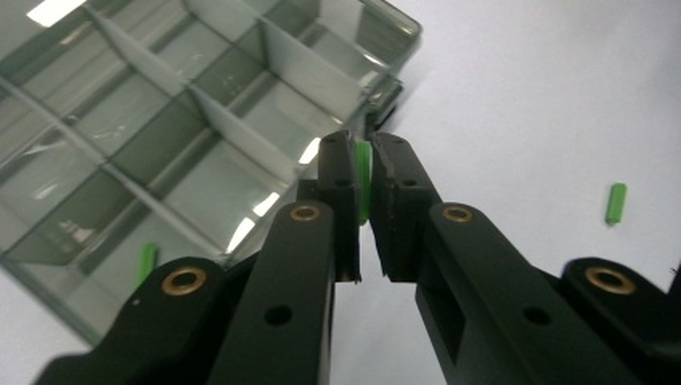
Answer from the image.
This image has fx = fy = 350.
| lens-to-point at <375, 295> distance (mm) | 175 |
| the point at <352, 226> vs the point at <42, 82> closest | point at <352, 226> |
| straight-line distance the point at <452, 26> to the point at <42, 82> (mm) | 242 |
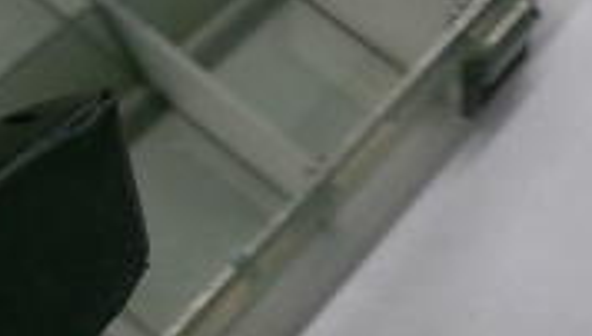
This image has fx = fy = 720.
| lens-to-point at <467, 134> distance (mm) | 194 |
| straight-line distance the point at <34, 78> to the point at <404, 207> (mm) | 89 |
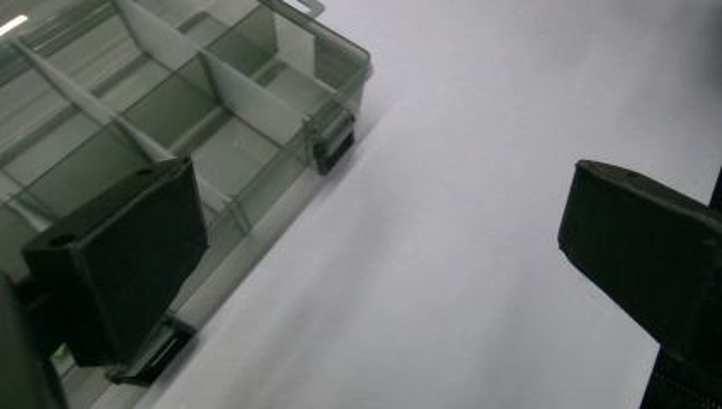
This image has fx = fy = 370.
| lens-to-point at <646, 251> distance (mm) | 68 |
| straight-line distance the box seen at <172, 111> to the point at <588, 360> (mm) | 230 |
